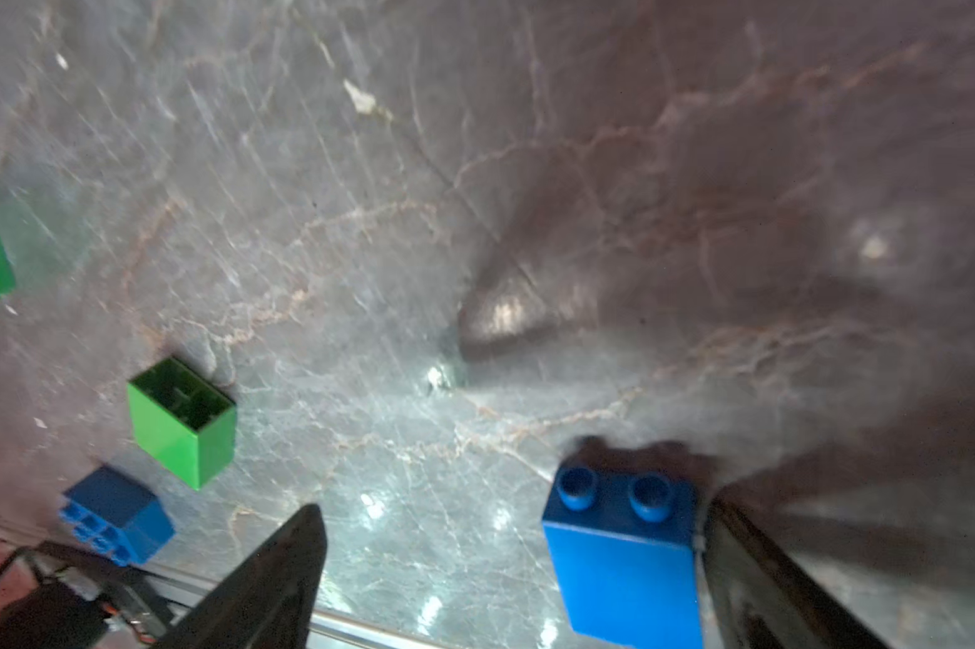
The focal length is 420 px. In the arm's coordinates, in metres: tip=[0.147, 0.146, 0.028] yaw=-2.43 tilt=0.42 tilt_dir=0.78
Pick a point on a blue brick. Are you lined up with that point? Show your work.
Blue brick: at (625, 569)
Spot straight below the gripper: (534, 463)
Gap right in the picture ≈ 0.026 m
Gap up in the picture ≈ -0.007 m
Picture right, in the arm's axes = (cos(yaw), sin(yaw)) = (cos(-2.43), sin(-2.43)) = (-0.757, -0.653)
Picture up, in the arm's axes = (-sin(yaw), cos(yaw)) = (0.653, -0.757)
Move = gap right × picture right + gap up × picture up = 0.026 × (-0.757, -0.653) + (-0.007) × (0.653, -0.757) = (-0.024, -0.012) m
Goal = tip + move = (0.147, 0.146) + (-0.024, -0.012) = (0.123, 0.134) m
Length of the move = √((-0.024)² + (-0.012)²) = 0.027 m
Lined up (within 0.02 m)? 0.027 ≥ 0.02, so no
